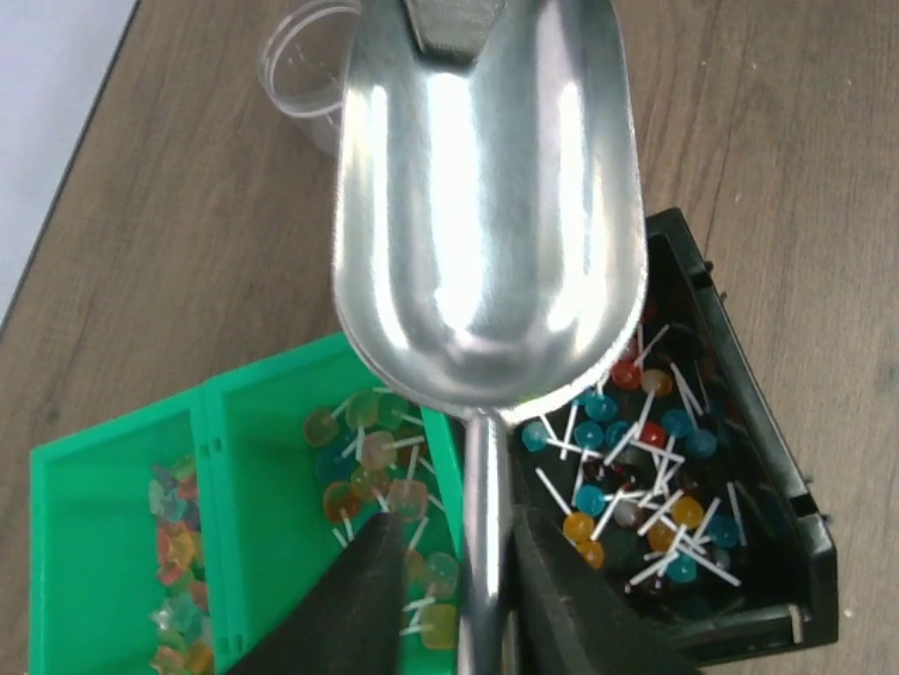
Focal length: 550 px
[request] After a top-bottom mirror of this image, would the part of the green plastic bin near (270, 544) sit in the left or right half?
[reply] left
[request] Which side of the green plastic bin near (270, 544) do I nudge, right or left, so it ends up closer to the middle of the image?
[reply] left
